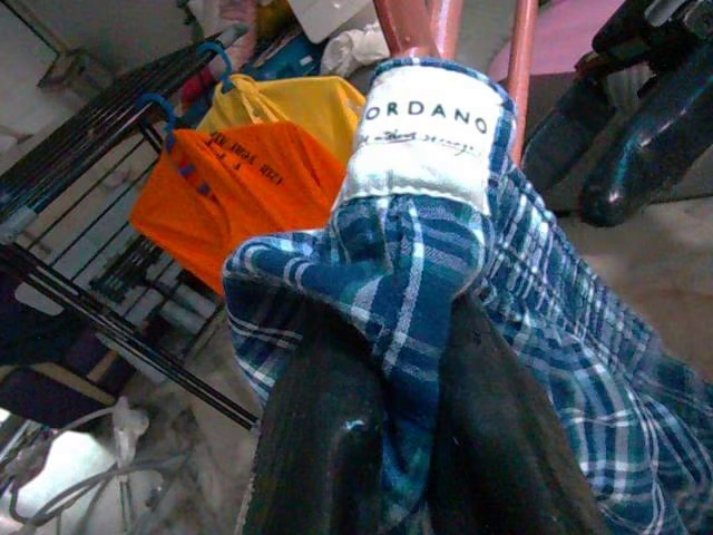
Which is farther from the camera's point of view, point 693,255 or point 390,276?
point 693,255

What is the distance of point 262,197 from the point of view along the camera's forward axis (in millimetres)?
788

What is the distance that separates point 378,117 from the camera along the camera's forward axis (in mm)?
76

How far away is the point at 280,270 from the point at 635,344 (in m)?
0.147

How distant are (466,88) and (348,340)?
0.047 meters

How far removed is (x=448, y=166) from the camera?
7.2 cm

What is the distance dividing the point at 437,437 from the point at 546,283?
3.07 inches

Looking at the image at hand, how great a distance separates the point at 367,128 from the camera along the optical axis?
77 millimetres

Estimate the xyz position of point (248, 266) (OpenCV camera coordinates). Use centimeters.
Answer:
(-2.0, 0.0, 8.0)

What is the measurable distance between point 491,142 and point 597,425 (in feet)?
0.236

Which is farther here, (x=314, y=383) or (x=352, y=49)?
(x=352, y=49)

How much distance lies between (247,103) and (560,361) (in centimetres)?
81.0

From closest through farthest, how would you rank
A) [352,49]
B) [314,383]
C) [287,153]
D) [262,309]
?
1. [314,383]
2. [262,309]
3. [287,153]
4. [352,49]

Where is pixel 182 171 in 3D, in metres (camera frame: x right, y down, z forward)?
(-0.318, -0.169, 0.800)

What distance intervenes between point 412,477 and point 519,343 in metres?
0.049

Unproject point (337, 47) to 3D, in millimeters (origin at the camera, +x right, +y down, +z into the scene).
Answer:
(-57, -538, 1104)

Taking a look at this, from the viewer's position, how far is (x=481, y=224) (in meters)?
0.070

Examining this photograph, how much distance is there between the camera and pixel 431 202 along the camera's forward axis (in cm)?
7.0

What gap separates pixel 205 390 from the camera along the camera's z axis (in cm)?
111.6

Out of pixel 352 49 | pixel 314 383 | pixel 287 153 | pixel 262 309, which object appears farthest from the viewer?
pixel 352 49

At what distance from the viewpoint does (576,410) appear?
4.05 inches

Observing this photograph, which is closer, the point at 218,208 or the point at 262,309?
the point at 262,309

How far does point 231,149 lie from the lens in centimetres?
78.0
